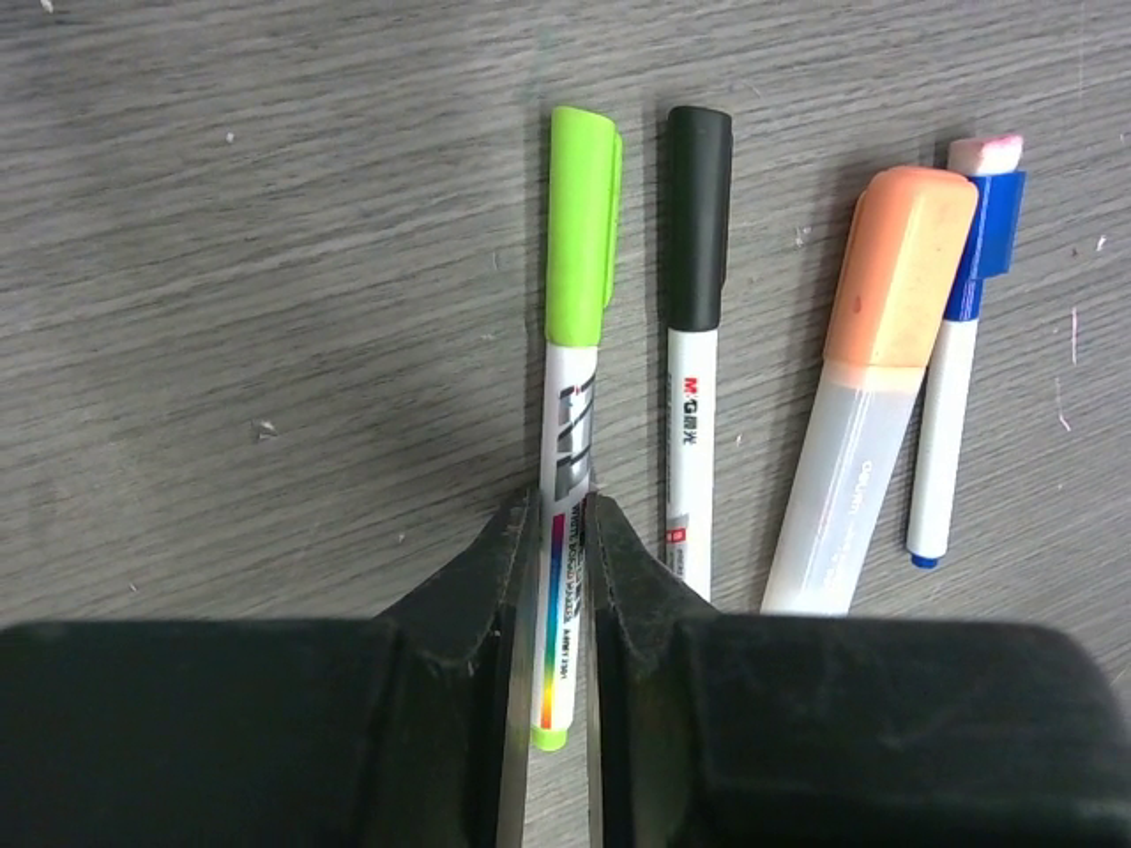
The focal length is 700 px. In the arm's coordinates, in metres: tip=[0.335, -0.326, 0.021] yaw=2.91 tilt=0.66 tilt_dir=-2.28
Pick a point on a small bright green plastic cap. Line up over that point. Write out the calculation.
Small bright green plastic cap: at (548, 741)
Going straight down, the gripper lands at: (555, 505)
Offset right in the image ≈ -0.002 m
Offset up in the image ≈ -0.059 m
Image right, in the arm's axes = (cos(yaw), sin(yaw)) = (cos(2.91), sin(2.91)) = (-0.973, 0.230)
Image up, in the arm's axes = (-sin(yaw), cos(yaw)) = (-0.230, -0.973)
Move = offset right × image right + offset up × image up = -0.002 × (-0.973, 0.230) + (-0.059) × (-0.230, -0.973) = (0.016, 0.057) m
Goal = tip + move = (0.335, -0.326) + (0.016, 0.057) = (0.351, -0.269) m
Length of the move = √(0.016² + 0.057²) = 0.059 m
Already lined up (within 0.02 m)? 0.059 ≥ 0.02, so no
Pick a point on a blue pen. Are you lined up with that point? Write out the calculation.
Blue pen: at (986, 159)
Going straight down, the gripper lands at: (555, 505)
Offset right in the image ≈ 0.090 m
Offset up in the image ≈ 0.073 m
Image right, in the arm's axes = (cos(yaw), sin(yaw)) = (cos(2.91), sin(2.91)) = (-0.973, 0.230)
Image up, in the arm's axes = (-sin(yaw), cos(yaw)) = (-0.230, -0.973)
Move = offset right × image right + offset up × image up = 0.090 × (-0.973, 0.230) + 0.073 × (-0.230, -0.973) = (-0.104, -0.050) m
Goal = tip + move = (0.335, -0.326) + (-0.104, -0.050) = (0.231, -0.376) m
Length of the move = √((-0.104)² + (-0.050)²) = 0.115 m
Lined up (within 0.02 m)? 0.115 ≥ 0.02, so no
